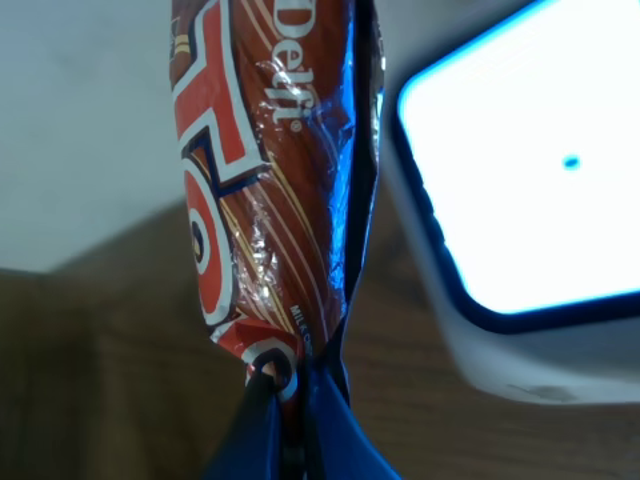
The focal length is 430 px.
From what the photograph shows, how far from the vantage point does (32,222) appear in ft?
1.354

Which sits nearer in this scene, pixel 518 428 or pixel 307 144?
pixel 307 144

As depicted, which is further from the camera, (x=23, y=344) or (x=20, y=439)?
(x=23, y=344)

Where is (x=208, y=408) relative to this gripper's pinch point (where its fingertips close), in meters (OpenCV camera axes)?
(-0.075, 0.092, 0.223)

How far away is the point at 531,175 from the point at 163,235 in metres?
0.329

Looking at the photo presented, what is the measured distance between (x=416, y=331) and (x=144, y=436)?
291 mm

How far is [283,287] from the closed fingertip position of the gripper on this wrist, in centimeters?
3.0

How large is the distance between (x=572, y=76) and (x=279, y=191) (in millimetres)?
166

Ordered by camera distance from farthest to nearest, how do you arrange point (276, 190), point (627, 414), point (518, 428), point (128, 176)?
point (128, 176) > point (518, 428) > point (627, 414) > point (276, 190)

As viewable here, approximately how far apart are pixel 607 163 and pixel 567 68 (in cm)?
4.5

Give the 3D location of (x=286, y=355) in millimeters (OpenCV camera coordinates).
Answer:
(-6, 21, 80)

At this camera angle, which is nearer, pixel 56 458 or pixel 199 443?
pixel 199 443

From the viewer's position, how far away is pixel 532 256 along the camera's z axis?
0.606 ft

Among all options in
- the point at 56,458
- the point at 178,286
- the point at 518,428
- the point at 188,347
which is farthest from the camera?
the point at 56,458

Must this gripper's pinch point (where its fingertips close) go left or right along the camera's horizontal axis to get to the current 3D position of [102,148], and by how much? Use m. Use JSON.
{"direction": "left", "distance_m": 0.132}

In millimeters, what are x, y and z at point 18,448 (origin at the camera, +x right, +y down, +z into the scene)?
(-475, 329, 636)

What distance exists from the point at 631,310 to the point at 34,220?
0.468 meters

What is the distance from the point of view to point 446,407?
20.0 centimetres

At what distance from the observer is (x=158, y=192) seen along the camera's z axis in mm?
345

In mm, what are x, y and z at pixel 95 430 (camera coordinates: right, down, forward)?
(-245, 208, 450)

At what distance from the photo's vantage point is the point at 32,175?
0.302m

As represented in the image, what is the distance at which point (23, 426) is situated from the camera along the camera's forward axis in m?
0.634

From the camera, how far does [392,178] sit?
23.7cm

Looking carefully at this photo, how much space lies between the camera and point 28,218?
398mm

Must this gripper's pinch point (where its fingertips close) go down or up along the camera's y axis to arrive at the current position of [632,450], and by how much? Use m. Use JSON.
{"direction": "down", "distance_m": 0.036}

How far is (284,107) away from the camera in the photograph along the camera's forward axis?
78mm

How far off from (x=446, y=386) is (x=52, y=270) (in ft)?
2.188
